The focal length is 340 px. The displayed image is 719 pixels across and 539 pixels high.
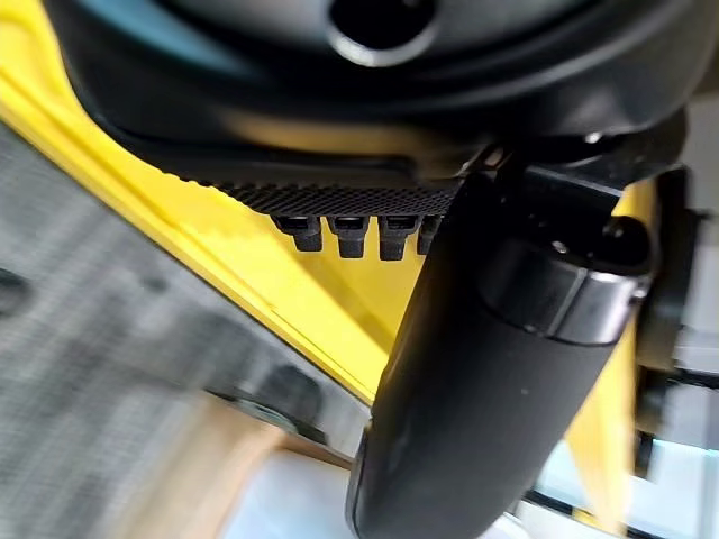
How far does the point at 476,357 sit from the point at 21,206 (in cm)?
60.3

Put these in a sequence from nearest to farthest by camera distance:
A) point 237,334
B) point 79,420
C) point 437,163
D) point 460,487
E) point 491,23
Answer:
point 491,23 → point 437,163 → point 460,487 → point 79,420 → point 237,334

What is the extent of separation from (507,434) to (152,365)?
0.60m

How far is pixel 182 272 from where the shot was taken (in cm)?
57.0

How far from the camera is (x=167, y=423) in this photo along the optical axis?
56.2 centimetres

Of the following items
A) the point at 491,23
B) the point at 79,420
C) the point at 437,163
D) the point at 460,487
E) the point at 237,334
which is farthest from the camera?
the point at 237,334

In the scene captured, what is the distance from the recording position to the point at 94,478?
493 millimetres

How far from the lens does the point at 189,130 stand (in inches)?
2.37

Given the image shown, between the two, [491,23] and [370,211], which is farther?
[370,211]

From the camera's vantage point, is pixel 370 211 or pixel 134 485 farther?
pixel 134 485

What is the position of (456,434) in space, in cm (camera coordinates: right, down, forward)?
(2.0, 3.5, 8.2)

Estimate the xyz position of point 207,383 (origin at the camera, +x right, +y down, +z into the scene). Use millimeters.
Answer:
(-290, 171, 605)

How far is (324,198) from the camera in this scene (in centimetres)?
9.1

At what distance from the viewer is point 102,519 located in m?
0.50

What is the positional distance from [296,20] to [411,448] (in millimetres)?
91

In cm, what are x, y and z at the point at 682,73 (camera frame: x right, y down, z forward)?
(4.4, -3.0, 4.6)

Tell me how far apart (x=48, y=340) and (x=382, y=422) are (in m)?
0.56

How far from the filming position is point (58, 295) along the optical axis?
462 mm

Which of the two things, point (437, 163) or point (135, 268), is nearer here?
point (437, 163)

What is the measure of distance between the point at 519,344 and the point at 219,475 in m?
0.55

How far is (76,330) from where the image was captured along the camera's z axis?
47.8 centimetres

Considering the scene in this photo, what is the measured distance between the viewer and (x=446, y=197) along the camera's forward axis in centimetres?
8.6
